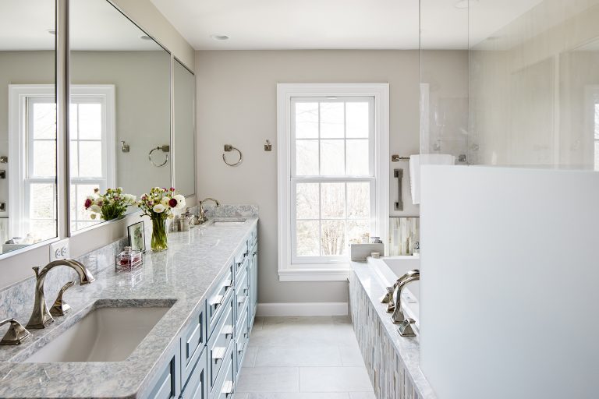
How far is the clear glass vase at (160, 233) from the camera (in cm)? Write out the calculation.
Endpoints: (159, 214), (159, 251)
Actual span ≈ 22.0 cm
Apparent span = 251 - 214 = 37 px
Focal length ≈ 430 px
Depth = focal length · actual span / apparent span = 430 · 22.0 / 37 = 255.7 cm
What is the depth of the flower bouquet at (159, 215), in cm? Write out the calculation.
Endpoints: (158, 186), (158, 252)
Actual span ≈ 38.0 cm
Apparent span = 252 - 186 = 66 px
Depth = focal length · actual span / apparent span = 430 · 38.0 / 66 = 247.6 cm
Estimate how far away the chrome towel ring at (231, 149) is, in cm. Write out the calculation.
Endpoints: (231, 144), (231, 166)
Actual span ≈ 20.5 cm
Apparent span = 166 - 144 = 22 px
Depth = focal length · actual span / apparent span = 430 · 20.5 / 22 = 400.7 cm
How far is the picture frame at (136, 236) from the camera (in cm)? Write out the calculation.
Endpoints: (141, 221), (143, 252)
Actual span ≈ 17.8 cm
Apparent span = √((143 - 141)² + (252 - 221)²) = 31 px
Depth = focal length · actual span / apparent span = 430 · 17.8 / 31 = 246.9 cm
